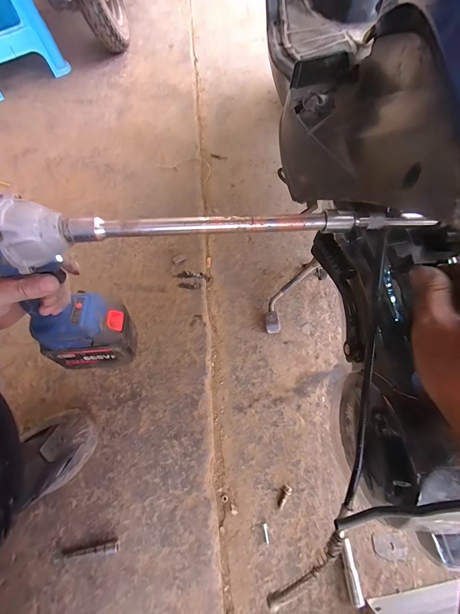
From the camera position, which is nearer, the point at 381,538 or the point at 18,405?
the point at 381,538

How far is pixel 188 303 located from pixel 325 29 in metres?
0.709

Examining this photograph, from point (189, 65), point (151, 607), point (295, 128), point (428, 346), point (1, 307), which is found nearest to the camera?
point (428, 346)

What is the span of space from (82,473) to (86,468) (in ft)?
0.034

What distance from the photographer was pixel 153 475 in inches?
18.71

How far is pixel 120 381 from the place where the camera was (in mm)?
548

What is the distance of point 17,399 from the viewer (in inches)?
20.55

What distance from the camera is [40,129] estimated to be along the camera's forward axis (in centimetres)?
92.4

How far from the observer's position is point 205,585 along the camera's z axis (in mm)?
414

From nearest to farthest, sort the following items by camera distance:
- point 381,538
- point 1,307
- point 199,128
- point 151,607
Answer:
point 1,307
point 151,607
point 381,538
point 199,128

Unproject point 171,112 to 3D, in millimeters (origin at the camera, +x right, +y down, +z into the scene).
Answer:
(-212, -707, 974)

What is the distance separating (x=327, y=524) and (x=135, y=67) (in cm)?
166.7

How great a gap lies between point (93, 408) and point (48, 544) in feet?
0.681

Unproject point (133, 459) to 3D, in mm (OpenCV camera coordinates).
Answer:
(-175, 275, 485)

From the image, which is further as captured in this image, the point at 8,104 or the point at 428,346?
the point at 8,104

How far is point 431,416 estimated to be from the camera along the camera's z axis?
23.4 centimetres

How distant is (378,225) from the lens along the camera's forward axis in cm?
25.6

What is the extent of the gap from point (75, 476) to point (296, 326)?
52.0cm

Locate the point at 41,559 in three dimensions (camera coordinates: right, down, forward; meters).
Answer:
(-0.299, 0.401, 0.424)

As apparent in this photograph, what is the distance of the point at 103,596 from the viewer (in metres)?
0.407

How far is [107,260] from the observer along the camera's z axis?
2.281 ft

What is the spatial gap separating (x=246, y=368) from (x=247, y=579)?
0.342m

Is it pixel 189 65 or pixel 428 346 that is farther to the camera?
pixel 189 65
